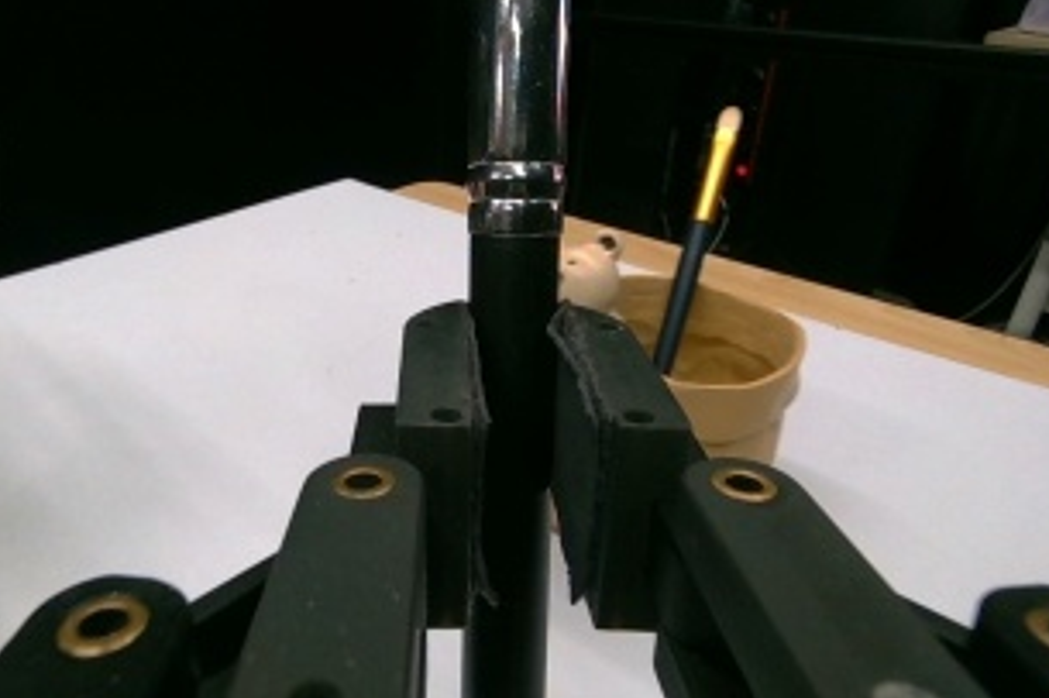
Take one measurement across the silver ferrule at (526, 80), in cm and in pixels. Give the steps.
Actual size ≈ 1.0 cm
Endpoints: (472, 80), (562, 80)
Size in pixels = 562 - 472 = 90 px
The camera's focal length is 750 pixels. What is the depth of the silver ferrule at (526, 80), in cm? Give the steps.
Distance = focal length * actual size / size in pixels = 750 * 1.0 / 90 = 8.3 cm
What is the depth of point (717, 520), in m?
0.062
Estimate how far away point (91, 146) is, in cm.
114.4
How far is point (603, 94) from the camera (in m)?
1.481
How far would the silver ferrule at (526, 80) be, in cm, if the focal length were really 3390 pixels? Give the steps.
Distance = focal length * actual size / size in pixels = 3390 * 1.0 / 90 = 37.7 cm
